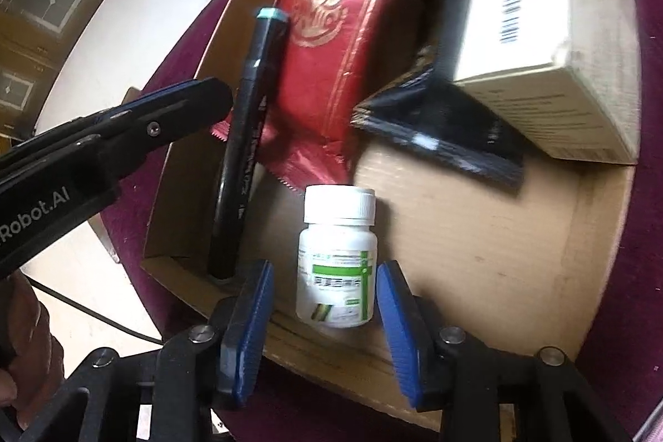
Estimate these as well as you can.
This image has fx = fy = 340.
Let me know the depth of the marker.
A: 87.6cm
B: 49.5cm
C: 27.9cm
D: 15.8cm
D
Width of the white pill bottle please.
3.2cm
Let me know the length of the white pill bottle.
A: 8.0cm
B: 11.4cm
C: 5.6cm
D: 16.3cm
C
How far is the white pill bottle from where the picture was taken?
A: 8.2cm
B: 12.6cm
B
